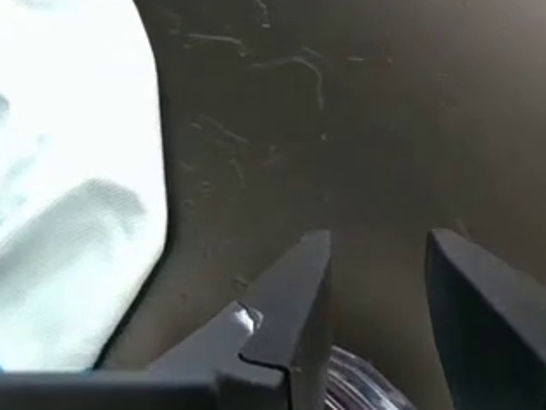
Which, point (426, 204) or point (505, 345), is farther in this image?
point (426, 204)

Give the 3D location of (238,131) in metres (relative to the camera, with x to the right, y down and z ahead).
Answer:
(-0.013, -0.030, 0.230)

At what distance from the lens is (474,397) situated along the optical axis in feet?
0.267

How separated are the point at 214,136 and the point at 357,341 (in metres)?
0.097

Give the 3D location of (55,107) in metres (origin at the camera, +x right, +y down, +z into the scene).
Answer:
(-0.078, -0.036, 0.212)

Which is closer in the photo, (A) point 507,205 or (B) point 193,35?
(A) point 507,205

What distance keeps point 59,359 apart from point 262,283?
146 millimetres

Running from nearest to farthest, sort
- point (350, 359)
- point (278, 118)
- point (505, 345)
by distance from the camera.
point (505, 345)
point (350, 359)
point (278, 118)

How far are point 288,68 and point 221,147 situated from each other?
0.145 feet

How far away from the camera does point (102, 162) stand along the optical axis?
0.207 meters

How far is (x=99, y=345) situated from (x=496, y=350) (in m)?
0.163

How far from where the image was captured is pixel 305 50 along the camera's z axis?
237 millimetres

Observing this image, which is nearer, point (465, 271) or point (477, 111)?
point (465, 271)

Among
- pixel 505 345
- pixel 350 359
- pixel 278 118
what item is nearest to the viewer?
pixel 505 345

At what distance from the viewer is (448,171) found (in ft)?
0.731

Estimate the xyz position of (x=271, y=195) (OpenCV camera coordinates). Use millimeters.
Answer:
(0, -4, 223)

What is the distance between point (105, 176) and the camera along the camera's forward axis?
20.5 cm

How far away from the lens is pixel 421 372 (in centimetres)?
20.6

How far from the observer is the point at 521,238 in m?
0.215

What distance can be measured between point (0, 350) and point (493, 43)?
22.5 centimetres

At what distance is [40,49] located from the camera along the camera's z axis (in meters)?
0.218

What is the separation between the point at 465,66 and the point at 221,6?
110mm

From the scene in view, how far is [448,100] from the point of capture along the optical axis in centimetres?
22.9
